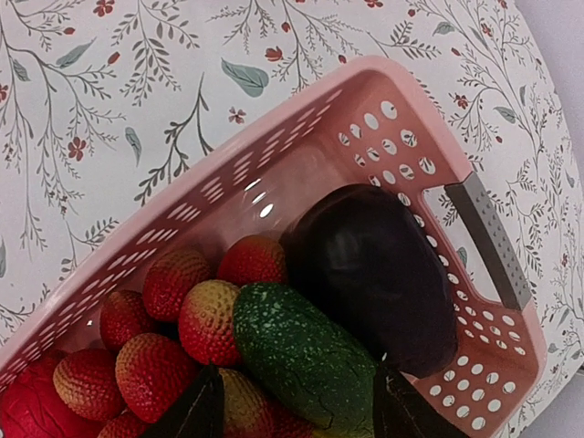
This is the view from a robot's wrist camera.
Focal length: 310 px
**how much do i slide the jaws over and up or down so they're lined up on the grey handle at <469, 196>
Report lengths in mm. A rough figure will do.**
right: 73 and up: 45

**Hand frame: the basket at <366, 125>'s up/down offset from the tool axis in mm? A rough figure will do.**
up: 66

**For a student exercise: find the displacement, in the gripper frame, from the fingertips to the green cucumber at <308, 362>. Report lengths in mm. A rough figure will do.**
right: 4, up: 5 and forward: 2

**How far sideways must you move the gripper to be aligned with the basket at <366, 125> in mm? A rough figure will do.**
right: 34

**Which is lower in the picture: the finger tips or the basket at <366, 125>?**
The finger tips

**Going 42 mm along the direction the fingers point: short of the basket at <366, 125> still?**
Yes

